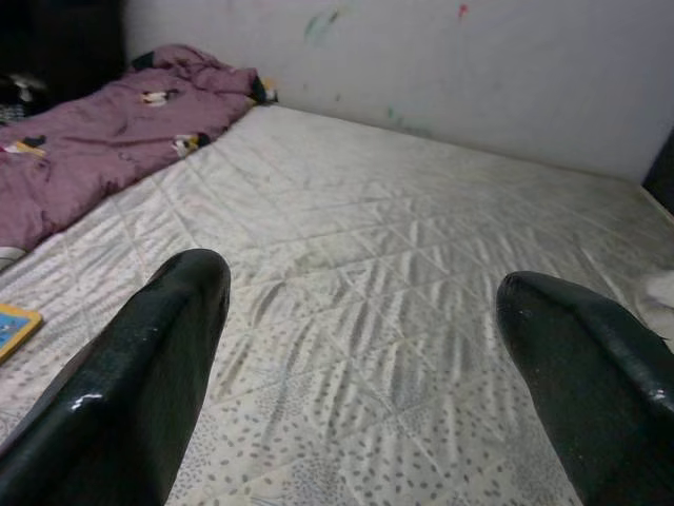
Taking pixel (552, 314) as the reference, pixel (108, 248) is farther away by 61.7 cm.
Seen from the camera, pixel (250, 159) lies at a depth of 106.6 cm.
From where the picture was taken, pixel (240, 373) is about 52.4 cm away.
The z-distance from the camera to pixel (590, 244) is 96.9 cm.
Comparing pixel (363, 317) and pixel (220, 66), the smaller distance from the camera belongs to pixel (363, 317).
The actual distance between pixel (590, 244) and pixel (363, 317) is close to 63.7 cm.
